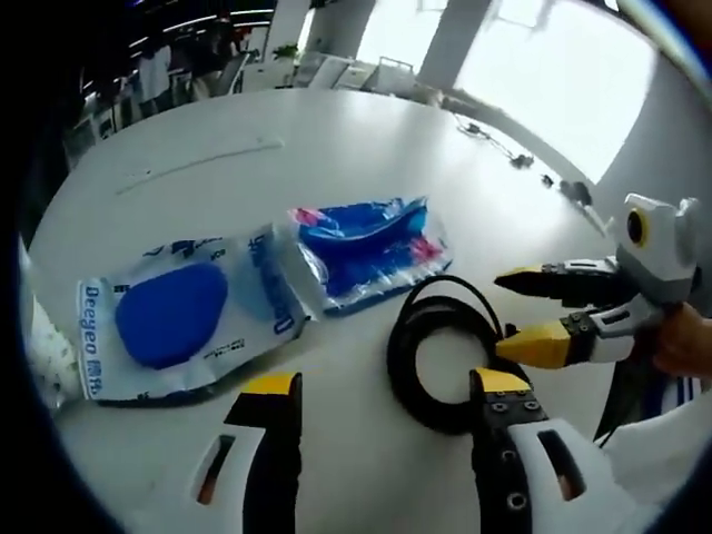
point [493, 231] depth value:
11.9 inches
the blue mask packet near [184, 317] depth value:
4.7 inches
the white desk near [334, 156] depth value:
12.5 inches
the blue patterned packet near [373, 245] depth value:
7.8 inches
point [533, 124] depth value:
56.2 inches
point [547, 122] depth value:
51.7 inches
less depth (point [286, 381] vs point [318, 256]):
point [286, 381]
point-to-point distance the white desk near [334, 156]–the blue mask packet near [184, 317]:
11.6 inches
